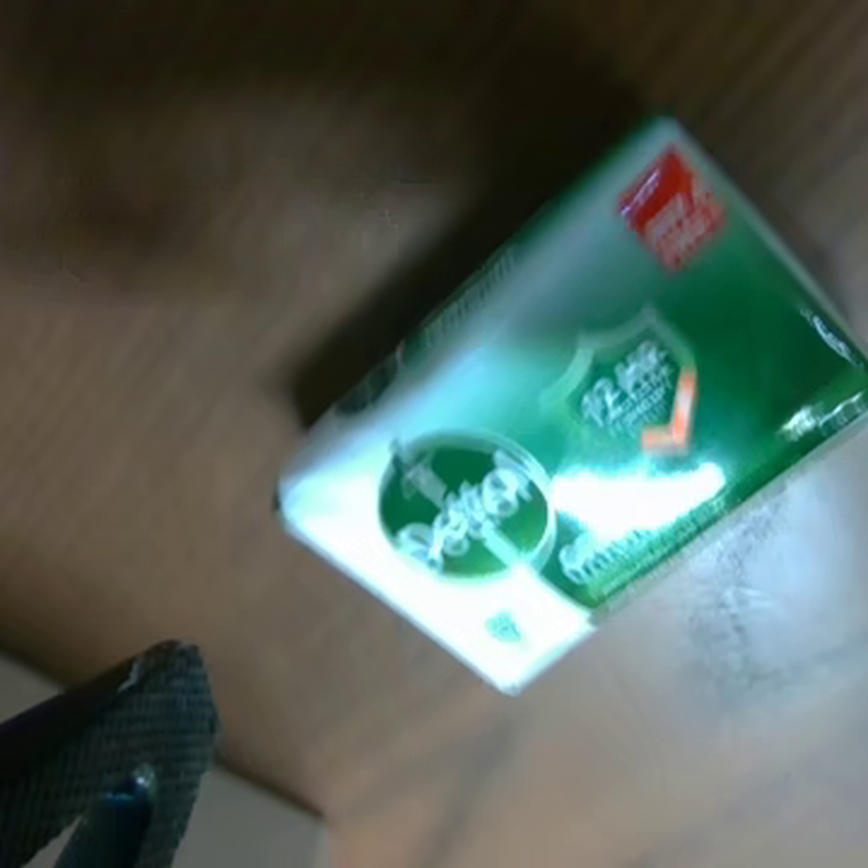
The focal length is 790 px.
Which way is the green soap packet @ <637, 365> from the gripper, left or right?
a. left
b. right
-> b
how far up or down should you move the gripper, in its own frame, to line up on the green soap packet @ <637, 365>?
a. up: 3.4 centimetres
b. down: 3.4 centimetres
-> a
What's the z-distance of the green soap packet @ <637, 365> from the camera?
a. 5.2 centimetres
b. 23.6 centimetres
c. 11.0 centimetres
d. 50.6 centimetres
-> c
